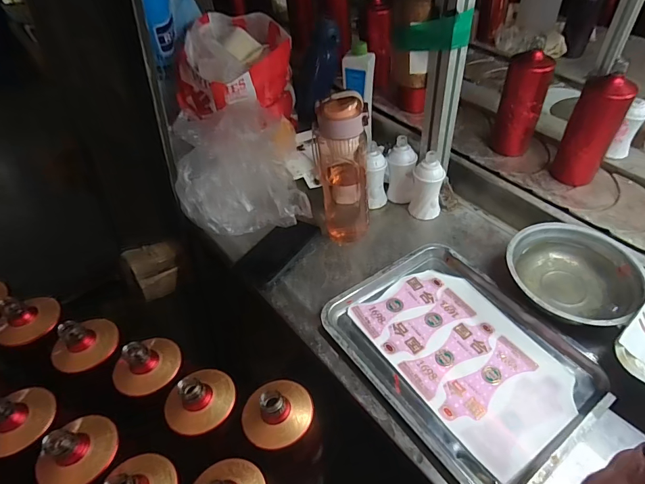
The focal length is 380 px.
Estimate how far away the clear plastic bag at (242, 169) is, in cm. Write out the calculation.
Endpoints: (176, 196), (307, 196)
Actual size ≈ 23.7 cm
Size in the image = 307 - 176 = 131 px
Depth = focal length · actual size / size in the image = 380 · 23.7 / 131 = 68.7 cm
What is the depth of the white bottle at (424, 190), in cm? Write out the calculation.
Endpoints: (432, 151), (423, 220)
Actual size ≈ 12.6 cm
Size in the image = √((432 - 423)² + (220 - 151)²) = 70 px
Depth = focal length · actual size / size in the image = 380 · 12.6 / 70 = 68.4 cm
